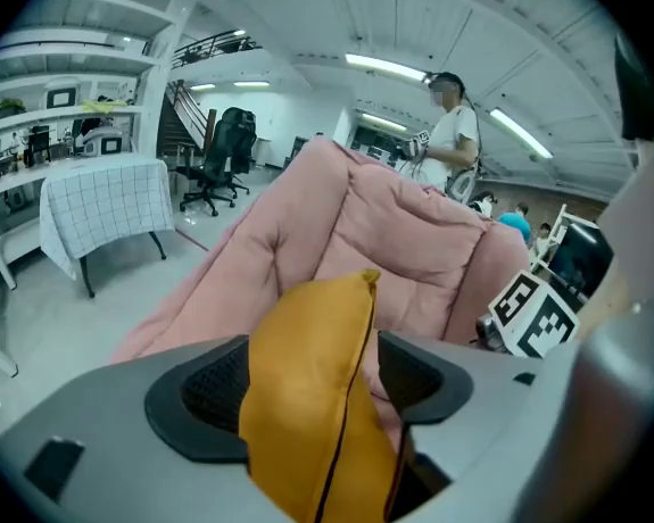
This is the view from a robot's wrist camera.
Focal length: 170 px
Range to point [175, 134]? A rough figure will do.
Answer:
100 inches
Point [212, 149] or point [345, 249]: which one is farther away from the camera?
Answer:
point [212, 149]
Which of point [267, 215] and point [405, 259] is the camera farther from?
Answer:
point [405, 259]
